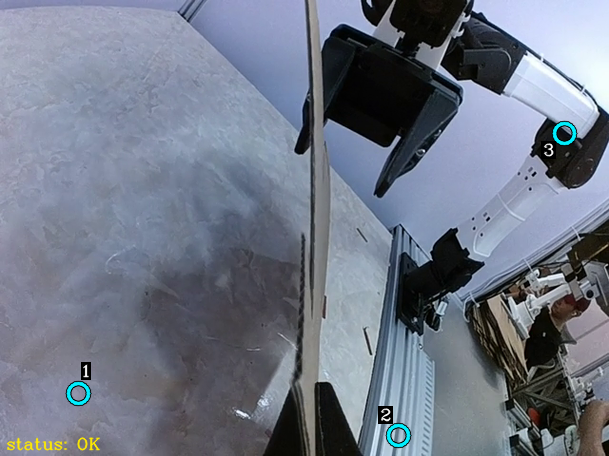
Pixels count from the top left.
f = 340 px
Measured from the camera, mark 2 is 0.36 m away.
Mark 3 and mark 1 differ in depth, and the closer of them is mark 1.
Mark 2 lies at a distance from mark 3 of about 0.45 m.
